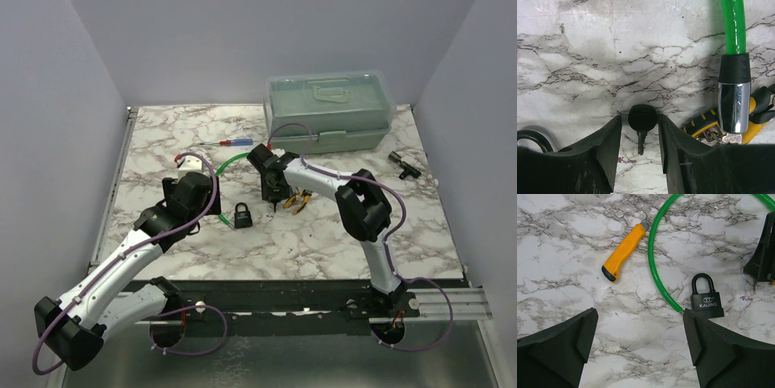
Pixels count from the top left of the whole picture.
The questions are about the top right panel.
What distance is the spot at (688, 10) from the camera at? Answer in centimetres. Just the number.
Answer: 11.1
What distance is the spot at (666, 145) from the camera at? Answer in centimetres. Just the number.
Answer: 9.7
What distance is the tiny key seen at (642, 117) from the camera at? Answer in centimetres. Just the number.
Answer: 14.5
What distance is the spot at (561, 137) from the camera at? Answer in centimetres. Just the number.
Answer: 16.3
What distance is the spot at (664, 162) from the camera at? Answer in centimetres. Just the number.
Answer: 10.8
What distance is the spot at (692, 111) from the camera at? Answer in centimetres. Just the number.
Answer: 14.9
